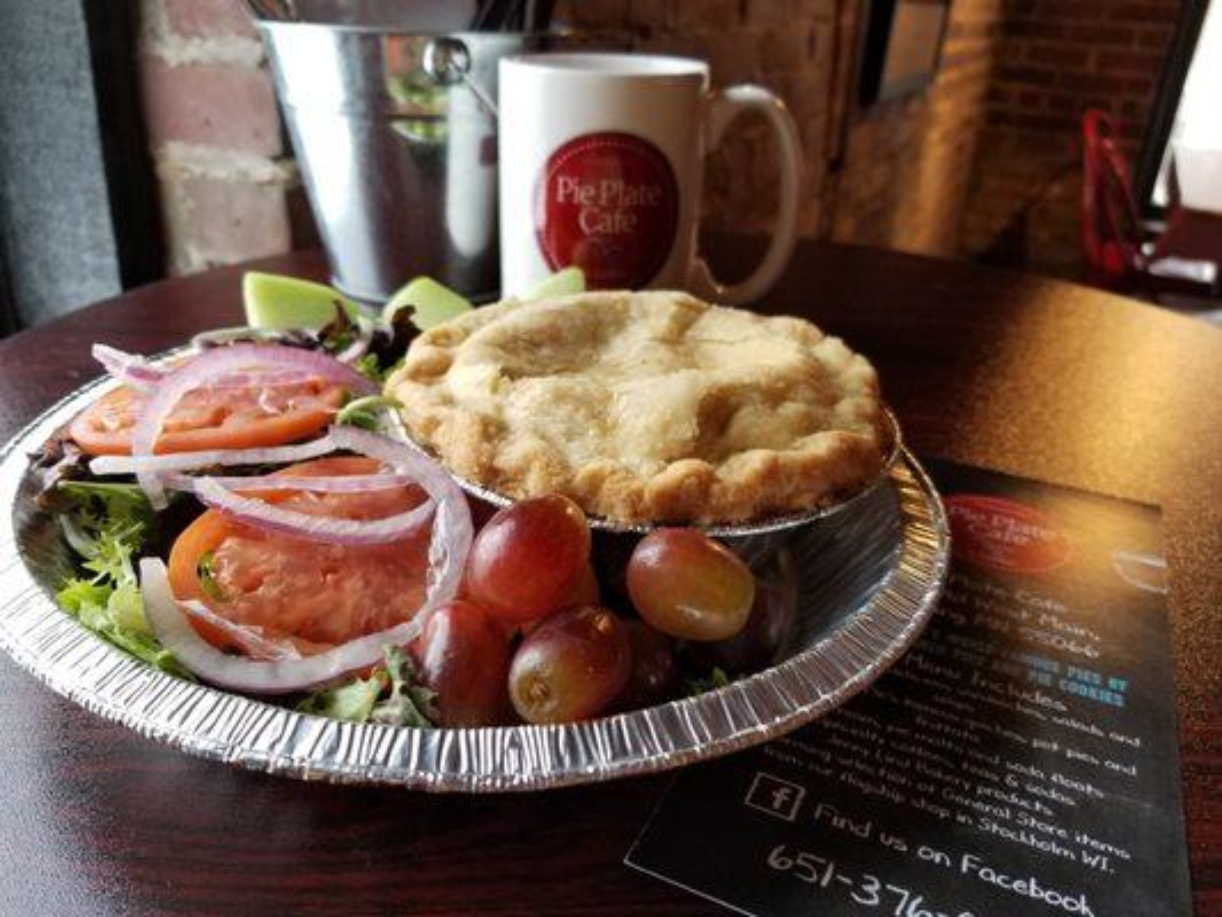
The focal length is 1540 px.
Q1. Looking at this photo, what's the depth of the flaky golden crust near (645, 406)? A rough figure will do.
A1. 42 cm

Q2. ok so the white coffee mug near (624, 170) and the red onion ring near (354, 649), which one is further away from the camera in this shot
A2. The white coffee mug

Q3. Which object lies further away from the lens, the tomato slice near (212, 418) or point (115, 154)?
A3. Point (115, 154)

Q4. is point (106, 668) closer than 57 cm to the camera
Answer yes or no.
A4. Yes

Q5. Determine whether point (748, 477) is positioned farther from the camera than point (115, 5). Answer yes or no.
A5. No

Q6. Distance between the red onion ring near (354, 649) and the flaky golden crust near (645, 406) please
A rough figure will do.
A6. 11 cm

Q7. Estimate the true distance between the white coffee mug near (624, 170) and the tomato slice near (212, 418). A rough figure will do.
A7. 18 cm

